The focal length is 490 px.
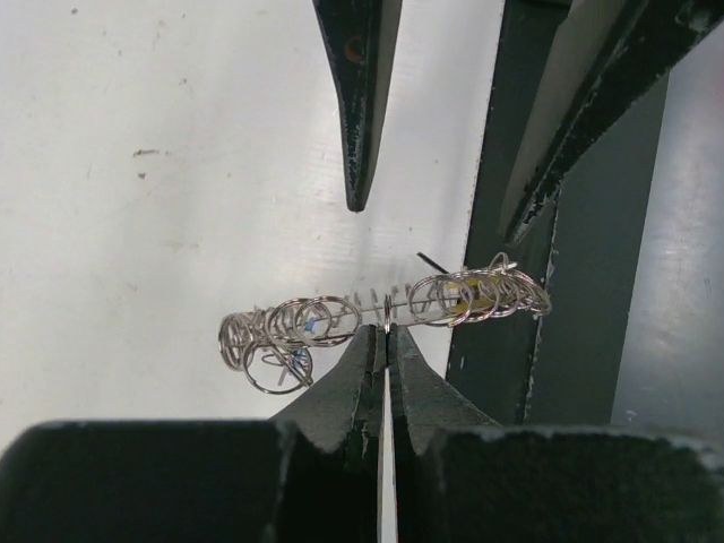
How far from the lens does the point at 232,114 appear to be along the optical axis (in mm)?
350

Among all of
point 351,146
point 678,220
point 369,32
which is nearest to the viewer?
point 369,32

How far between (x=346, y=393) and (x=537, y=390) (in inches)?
11.65

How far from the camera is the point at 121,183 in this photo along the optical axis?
351mm

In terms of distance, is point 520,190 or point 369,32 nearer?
point 369,32

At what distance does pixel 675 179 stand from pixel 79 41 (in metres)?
0.44

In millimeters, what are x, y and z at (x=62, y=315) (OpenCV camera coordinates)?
(-208, 30, 353)

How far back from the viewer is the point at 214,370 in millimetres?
352

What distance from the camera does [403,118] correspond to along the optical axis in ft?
1.14

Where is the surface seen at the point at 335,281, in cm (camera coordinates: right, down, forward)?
(-1.8, 0.7, 35.0)

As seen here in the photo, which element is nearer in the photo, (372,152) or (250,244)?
(372,152)

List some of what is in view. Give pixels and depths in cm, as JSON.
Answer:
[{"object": "dark strip", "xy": [497, 341], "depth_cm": 35.0}]

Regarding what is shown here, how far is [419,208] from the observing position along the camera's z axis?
0.35m

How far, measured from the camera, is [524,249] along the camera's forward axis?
0.35m

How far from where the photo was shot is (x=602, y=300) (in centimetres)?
34.8

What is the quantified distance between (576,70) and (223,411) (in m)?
0.32

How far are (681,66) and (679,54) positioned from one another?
1.058ft

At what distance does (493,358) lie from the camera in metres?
0.35
